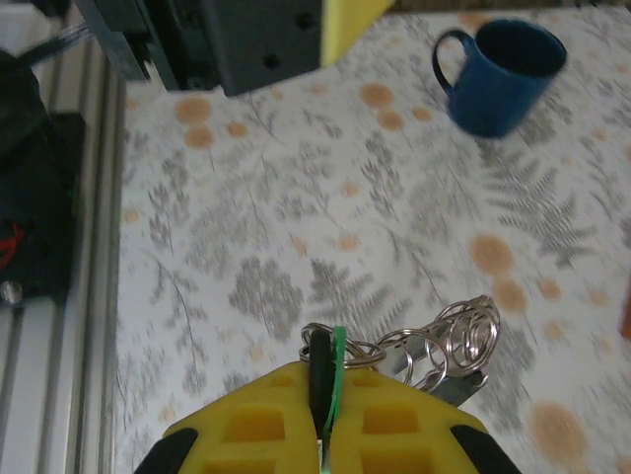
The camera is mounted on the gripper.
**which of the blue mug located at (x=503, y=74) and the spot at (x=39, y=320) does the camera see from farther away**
The blue mug located at (x=503, y=74)

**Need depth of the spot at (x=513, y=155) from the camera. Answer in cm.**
40.9 cm

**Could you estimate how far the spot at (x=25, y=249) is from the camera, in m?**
0.304 m

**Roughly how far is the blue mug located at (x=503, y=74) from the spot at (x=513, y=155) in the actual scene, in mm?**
98 mm

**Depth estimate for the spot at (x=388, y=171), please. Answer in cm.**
38.5 cm

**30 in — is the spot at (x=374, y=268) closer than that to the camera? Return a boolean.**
True

